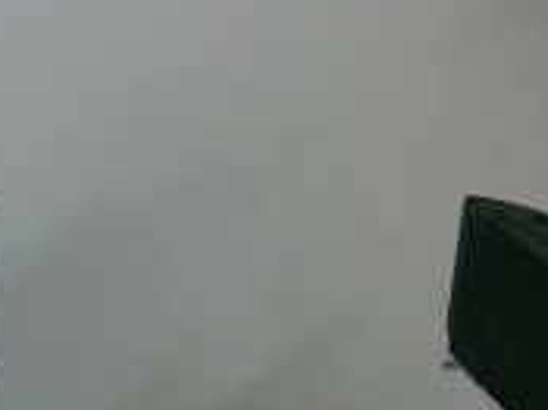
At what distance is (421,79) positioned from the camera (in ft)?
0.755

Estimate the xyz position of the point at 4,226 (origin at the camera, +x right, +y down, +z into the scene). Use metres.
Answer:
(-0.077, 0.006, 0.185)

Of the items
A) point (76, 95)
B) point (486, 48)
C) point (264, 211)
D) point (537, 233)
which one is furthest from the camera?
point (486, 48)

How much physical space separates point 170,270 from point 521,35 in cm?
14.8

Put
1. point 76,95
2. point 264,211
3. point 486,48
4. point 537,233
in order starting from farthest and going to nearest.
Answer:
1. point 486,48
2. point 76,95
3. point 264,211
4. point 537,233

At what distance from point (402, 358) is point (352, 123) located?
7.7cm

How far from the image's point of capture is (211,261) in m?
0.183

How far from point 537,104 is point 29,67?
6.52 inches

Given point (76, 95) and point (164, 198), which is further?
point (76, 95)

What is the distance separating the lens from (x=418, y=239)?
0.629 feet

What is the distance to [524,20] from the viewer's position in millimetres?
250

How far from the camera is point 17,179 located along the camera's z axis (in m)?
0.195

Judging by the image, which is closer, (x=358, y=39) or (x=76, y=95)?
(x=76, y=95)

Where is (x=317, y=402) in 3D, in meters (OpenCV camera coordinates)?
(0.009, 0.046, 0.162)

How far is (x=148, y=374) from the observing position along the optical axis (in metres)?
0.163

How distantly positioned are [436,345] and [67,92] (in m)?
0.137

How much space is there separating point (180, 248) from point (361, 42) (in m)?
0.103

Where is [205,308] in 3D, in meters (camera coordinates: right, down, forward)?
(-0.018, 0.027, 0.175)

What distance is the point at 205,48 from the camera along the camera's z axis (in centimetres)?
23.5

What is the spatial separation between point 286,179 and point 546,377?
12.0 cm

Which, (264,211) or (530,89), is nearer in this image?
(264,211)

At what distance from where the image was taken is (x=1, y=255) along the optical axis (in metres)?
0.180

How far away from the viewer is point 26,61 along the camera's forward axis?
0.226 meters
